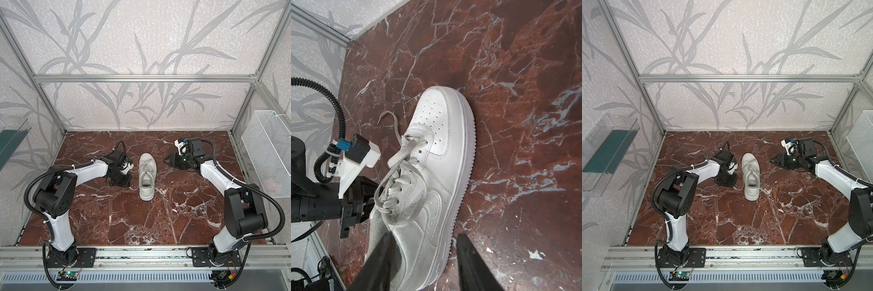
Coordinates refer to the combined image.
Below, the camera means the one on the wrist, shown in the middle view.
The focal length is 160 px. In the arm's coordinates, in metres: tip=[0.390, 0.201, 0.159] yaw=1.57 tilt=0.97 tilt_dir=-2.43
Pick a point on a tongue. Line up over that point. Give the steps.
Tongue: pixel (397, 176)
Spot straight below the gripper: (504, 210)
Offset right in the picture ≈ -0.095 m
Offset up in the picture ≈ 0.038 m
Picture right, in the arm's axes = (cos(yaw), sin(yaw)) = (cos(1.57), sin(1.57)) = (0.001, 1.000)
Picture up, in the arm's axes = (-sin(yaw), cos(yaw)) = (-1.000, 0.001)
Move = offset right × picture right + offset up × picture up = -0.095 × (0.001, 1.000) + 0.038 × (-1.000, 0.001) = (-0.038, -0.095) m
Target = tip + move = (0.390, 0.201) + (-0.038, -0.095) = (0.352, 0.106) m
Distance to move = √((-0.038)² + (-0.095)²) = 0.102 m
Lined up before the move (within 0.02 m)? 0.102 ≥ 0.02, so no
